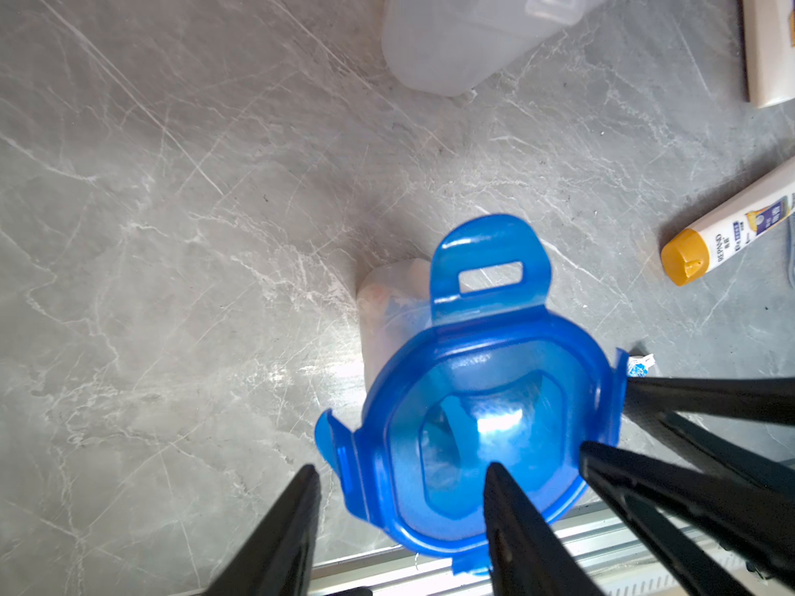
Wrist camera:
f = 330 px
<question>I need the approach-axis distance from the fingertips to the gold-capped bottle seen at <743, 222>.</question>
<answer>18.3 cm from the fingertips.</answer>
